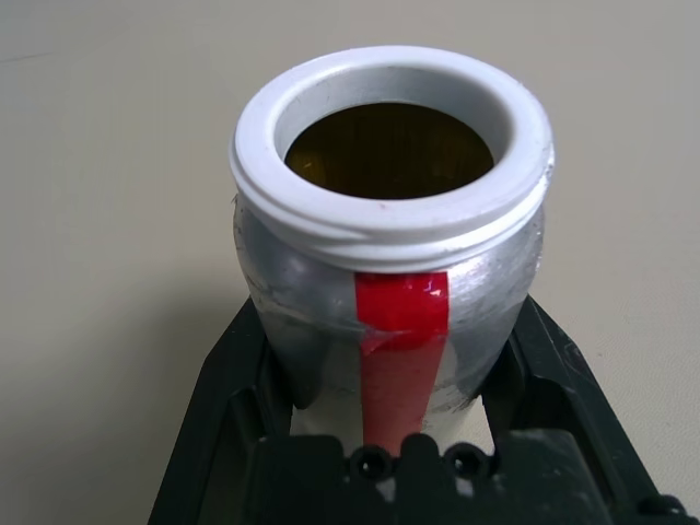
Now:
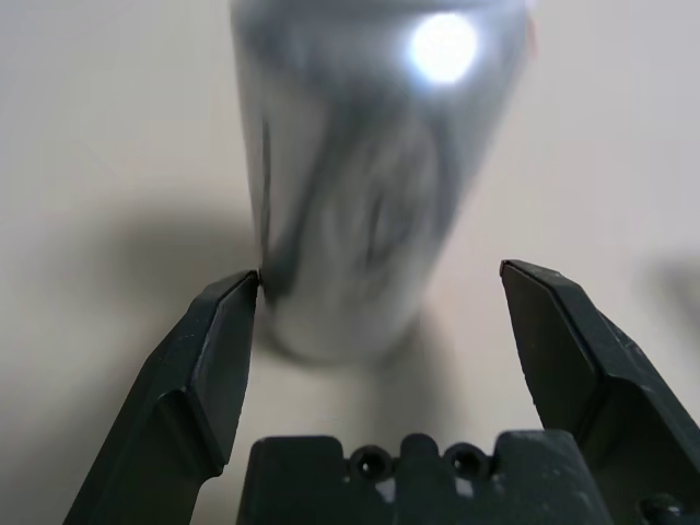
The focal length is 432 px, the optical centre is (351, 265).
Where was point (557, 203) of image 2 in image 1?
[680, 344]
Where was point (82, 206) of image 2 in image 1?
[153, 347]
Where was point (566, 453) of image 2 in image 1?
on the gripper
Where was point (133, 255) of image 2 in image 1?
hidden
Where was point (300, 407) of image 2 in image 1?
out of view
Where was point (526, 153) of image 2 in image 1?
[636, 271]
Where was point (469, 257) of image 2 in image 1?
hidden
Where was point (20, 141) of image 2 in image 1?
[95, 265]
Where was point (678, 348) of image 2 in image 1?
out of view
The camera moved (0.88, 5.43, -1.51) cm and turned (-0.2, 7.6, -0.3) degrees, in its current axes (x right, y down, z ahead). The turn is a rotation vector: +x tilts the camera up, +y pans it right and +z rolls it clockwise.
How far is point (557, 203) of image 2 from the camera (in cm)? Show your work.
Same point in image 1: (680, 344)
Lens distortion: small
Corrected for the turn = (680, 344) rotated by (0.2, -7.6, 0.3) degrees = (597, 337)
Parallax in y = 337 - 203 = 134 px
Pixels from centre = 337 - 265 = 72 px
Depth = (focal length * move down - pixels from centre * move ahead) / parallax = (432 * 5.43 - 72 * (-1.51)) / 134 = (2345.76 - (-108.72)) / 134 = 2454.48 / 134 = 18.3 cm
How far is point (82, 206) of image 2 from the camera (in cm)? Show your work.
Same point in image 1: (153, 347)
Lens distortion: small
Corrected for the turn = (153, 347) rotated by (0.2, -7.6, 0.3) degrees = (78, 350)
Parallax in y = 350 - 206 = 144 px
Pixels from centre = 350 - 265 = 85 px
Depth = (focal length * move down - pixels from centre * move ahead) / parallax = (432 * 5.43 - 85 * (-1.51)) / 144 = (2345.76 - (-128.35)) / 144 = 2474.11 / 144 = 17.2 cm
